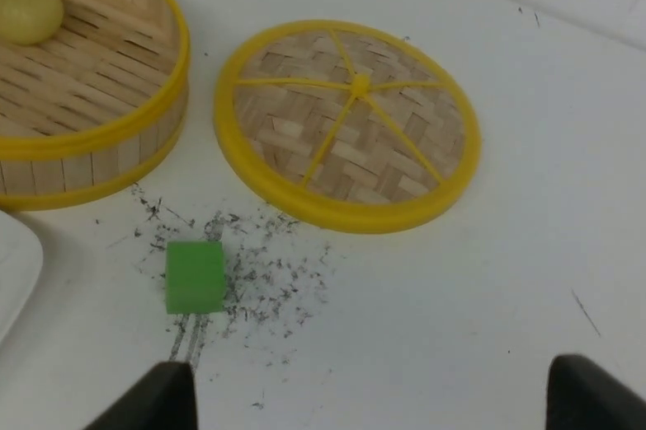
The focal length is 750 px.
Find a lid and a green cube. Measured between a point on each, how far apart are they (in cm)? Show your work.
Lid: pixel (346, 123), depth ≈ 57.7 cm
Green cube: pixel (196, 286), depth ≈ 46.5 cm
Difference across the image ≈ 15.0 cm
Depth difference = 57.7 - 46.5 = 11.2 cm
Total distance = sqrt(difference across the image^2 + depth difference^2) = sqrt(15.0^2 + 11.2^2) = 18.7 cm
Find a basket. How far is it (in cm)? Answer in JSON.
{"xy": [39, 123], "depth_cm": 51.4}
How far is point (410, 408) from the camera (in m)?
0.48
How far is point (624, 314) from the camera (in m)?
0.56
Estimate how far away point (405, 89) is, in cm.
61.4
